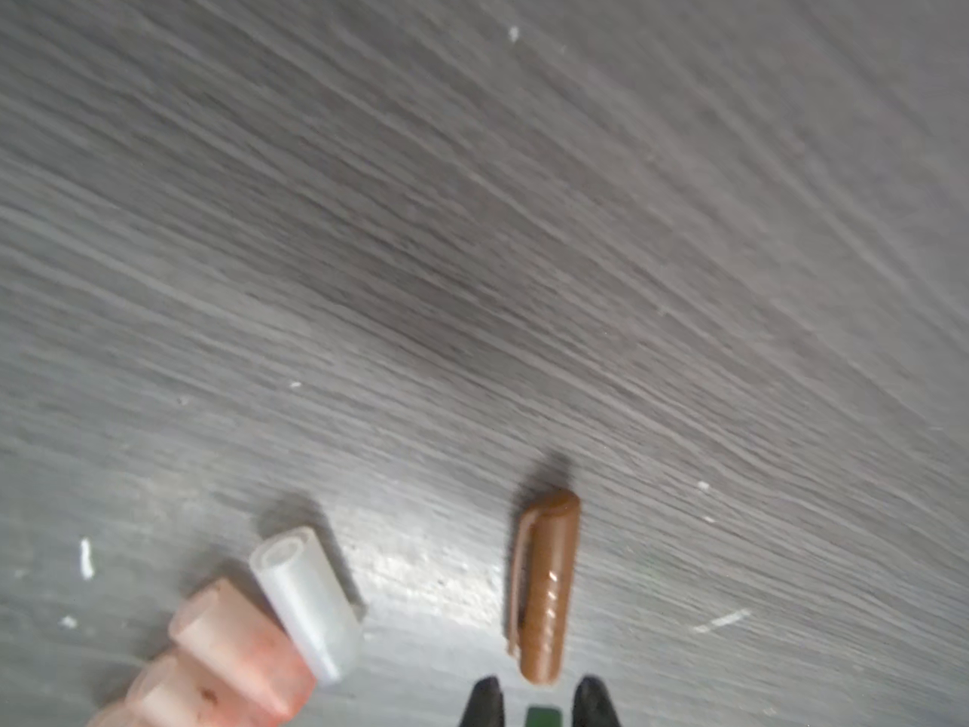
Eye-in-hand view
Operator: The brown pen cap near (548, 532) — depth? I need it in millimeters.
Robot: 134 millimeters
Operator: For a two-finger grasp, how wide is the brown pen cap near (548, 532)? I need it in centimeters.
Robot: 1.8 centimeters
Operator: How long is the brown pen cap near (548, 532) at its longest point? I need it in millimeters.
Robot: 55 millimeters
